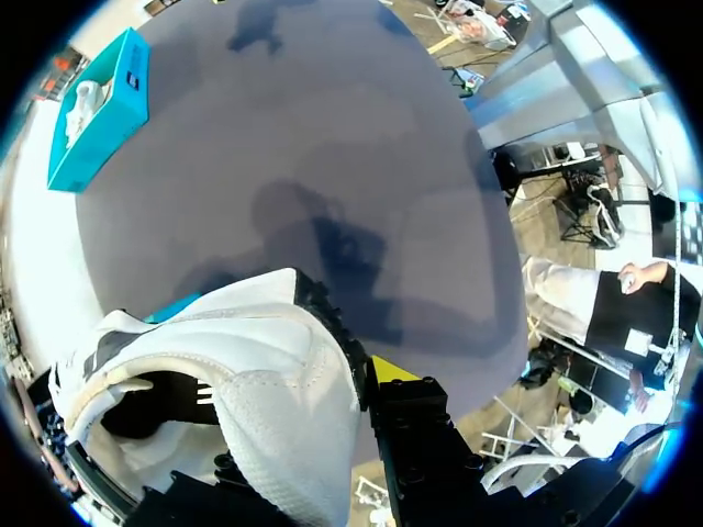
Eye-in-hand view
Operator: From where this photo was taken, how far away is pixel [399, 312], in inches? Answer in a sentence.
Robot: Seen from the camera, pixel [399, 312] lies at a depth of 16.2 in.
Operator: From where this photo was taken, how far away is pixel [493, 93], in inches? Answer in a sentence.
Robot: Seen from the camera, pixel [493, 93] lies at a depth of 19.1 in.
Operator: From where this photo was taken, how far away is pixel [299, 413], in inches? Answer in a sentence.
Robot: Seen from the camera, pixel [299, 413] lies at a depth of 2.5 in.
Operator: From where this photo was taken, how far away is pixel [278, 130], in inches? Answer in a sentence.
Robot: Seen from the camera, pixel [278, 130] lies at a depth of 13.2 in.
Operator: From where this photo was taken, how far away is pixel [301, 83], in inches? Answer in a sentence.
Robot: Seen from the camera, pixel [301, 83] lies at a depth of 12.8 in.
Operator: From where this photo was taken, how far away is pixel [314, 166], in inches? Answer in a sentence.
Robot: Seen from the camera, pixel [314, 166] lies at a depth of 13.9 in.
